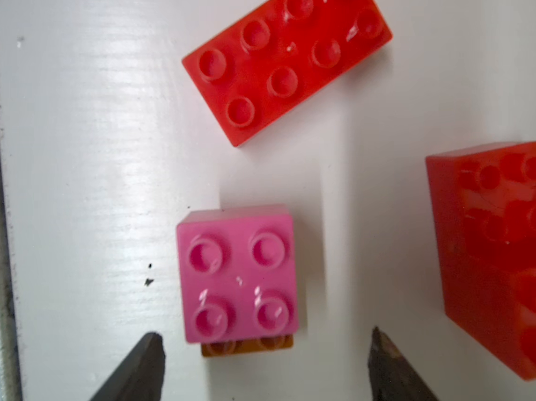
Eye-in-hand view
Input: How much should the hand move in the plane perpendicular to the gripper's axis to point right at the pink square lego brick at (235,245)? A rough figure will do.
Output: left by 1 centimeter, up by 3 centimeters
Input: The pink square lego brick: still ahead of the fingertips after they advance 2 centimeters in the direction they face?
Output: no
